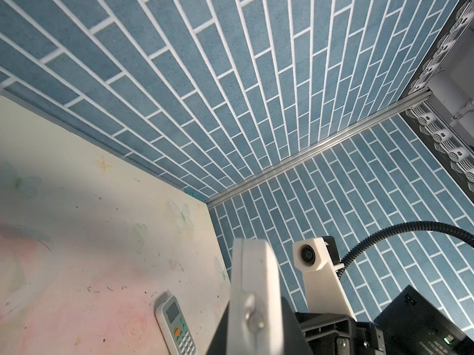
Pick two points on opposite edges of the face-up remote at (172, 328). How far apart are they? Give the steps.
True size ≈ 4.9 cm
Endpoints: (162, 333), (187, 323)
Apparent size = √((187 − 162)² + (333 − 323)²) = 27 px
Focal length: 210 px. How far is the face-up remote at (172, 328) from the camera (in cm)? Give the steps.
Distance from the camera = focal length × true size ÷ apparent size = 210 × 4.9 ÷ 27 = 38.1 cm
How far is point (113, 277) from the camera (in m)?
0.317
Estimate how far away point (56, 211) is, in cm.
27.9
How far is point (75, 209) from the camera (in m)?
0.306
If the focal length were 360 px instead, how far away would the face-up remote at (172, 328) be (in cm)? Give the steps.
Distance from the camera = focal length × true size ÷ apparent size = 360 × 4.9 ÷ 27 = 65.3 cm
